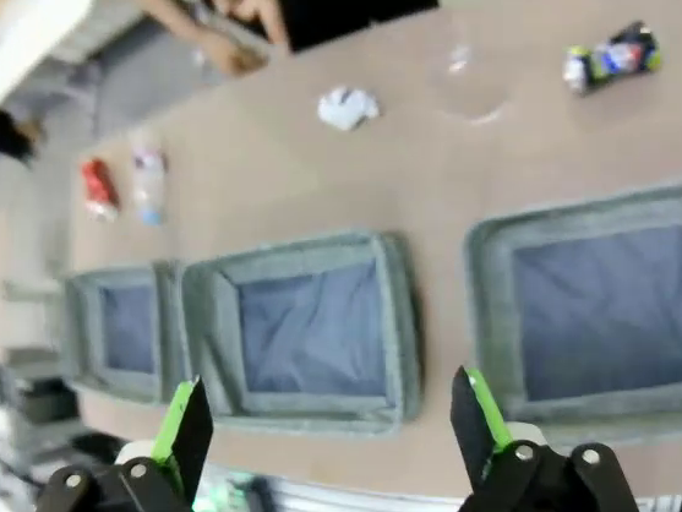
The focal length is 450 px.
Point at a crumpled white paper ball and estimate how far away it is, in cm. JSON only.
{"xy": [347, 105], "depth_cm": 51.4}
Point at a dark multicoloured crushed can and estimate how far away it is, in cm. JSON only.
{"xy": [614, 58], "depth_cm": 33.8}
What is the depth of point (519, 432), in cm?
10.1
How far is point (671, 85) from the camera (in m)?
0.334
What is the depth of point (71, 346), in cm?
77.0
